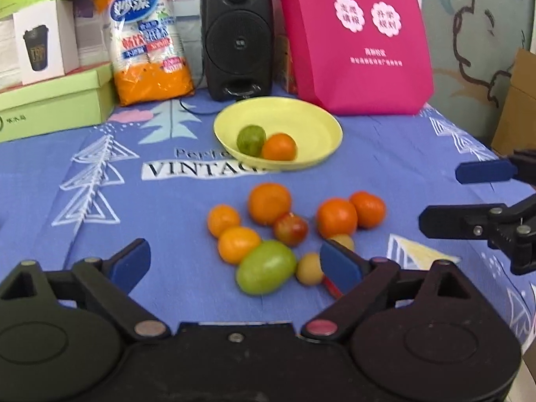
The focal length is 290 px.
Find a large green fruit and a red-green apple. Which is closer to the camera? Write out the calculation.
Large green fruit: at (265, 267), depth ~ 20.3 cm
Red-green apple: at (289, 229), depth ~ 24.8 cm
Compare the depths: 20.3 < 24.8
Answer: large green fruit
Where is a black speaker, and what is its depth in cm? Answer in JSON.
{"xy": [236, 39], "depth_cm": 47.4}
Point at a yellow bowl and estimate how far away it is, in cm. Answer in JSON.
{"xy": [318, 125], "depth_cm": 44.8}
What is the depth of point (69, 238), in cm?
25.2
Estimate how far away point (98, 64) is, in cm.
51.7
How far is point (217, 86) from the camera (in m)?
0.519
